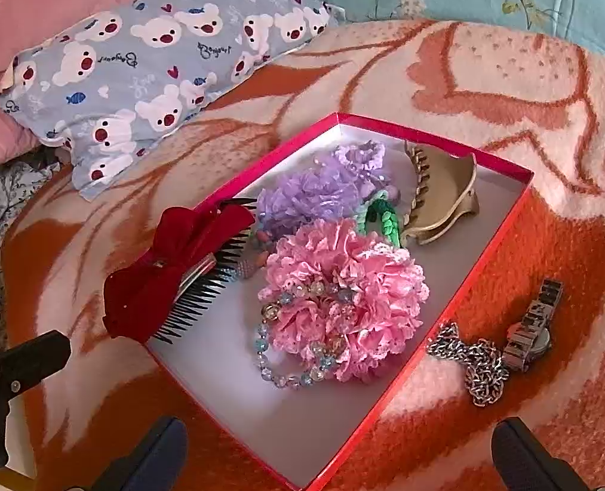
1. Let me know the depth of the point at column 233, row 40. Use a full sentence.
Relative to the camera, the point at column 233, row 40 sits at a depth of 522 millimetres.
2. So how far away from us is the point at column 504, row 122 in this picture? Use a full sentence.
The point at column 504, row 122 sits 353 millimetres from the camera.
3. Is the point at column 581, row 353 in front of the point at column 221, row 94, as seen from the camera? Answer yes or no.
yes
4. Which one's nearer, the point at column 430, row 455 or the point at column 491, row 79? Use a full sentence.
For the point at column 430, row 455 versus the point at column 491, row 79, closer to the camera is the point at column 430, row 455.
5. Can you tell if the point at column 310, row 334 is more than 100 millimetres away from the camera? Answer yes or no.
yes
